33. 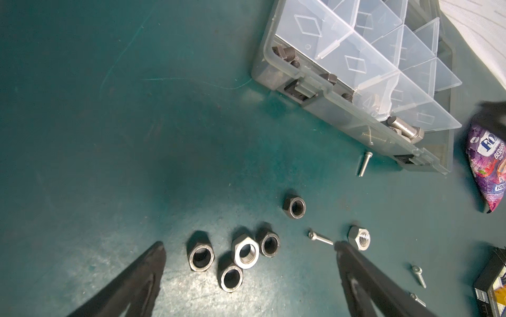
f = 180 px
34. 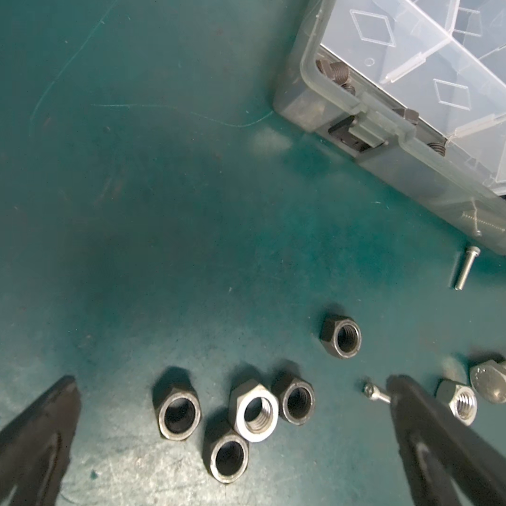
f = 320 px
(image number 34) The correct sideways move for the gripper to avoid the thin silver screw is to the left.
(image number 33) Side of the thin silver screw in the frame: right.
